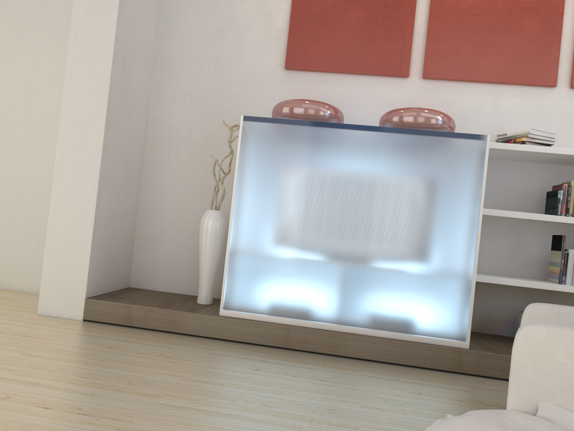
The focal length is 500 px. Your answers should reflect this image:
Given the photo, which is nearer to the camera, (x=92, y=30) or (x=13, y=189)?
(x=92, y=30)

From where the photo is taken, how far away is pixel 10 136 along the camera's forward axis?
444 cm

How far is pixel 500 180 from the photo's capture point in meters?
3.87

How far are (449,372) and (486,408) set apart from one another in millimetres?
632

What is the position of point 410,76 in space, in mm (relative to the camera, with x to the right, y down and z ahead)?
(987, -1113, 3989)

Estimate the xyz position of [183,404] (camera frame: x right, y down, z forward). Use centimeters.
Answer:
(-46, 83, 220)

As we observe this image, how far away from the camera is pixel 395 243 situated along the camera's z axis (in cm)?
330

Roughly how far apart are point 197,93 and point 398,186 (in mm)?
1940

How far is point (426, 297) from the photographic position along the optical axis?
3260 millimetres

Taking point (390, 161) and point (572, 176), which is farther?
point (572, 176)

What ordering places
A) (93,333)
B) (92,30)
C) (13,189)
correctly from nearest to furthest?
1. (93,333)
2. (92,30)
3. (13,189)

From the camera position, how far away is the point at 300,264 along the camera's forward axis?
11.1 ft

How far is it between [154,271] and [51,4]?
2559 mm

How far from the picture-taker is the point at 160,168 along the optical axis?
424 centimetres

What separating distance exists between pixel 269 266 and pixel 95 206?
1323 mm

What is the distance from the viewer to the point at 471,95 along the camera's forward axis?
3.92 metres

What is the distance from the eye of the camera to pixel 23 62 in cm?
445

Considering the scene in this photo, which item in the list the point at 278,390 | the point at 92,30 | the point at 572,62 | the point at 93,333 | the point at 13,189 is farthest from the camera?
the point at 13,189

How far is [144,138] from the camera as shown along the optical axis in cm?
422

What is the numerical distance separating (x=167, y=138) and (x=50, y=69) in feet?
4.17

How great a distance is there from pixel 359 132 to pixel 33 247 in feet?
9.93

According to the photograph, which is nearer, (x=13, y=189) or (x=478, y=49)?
(x=478, y=49)

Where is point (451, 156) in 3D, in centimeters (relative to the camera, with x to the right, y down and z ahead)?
(108, -39, 327)
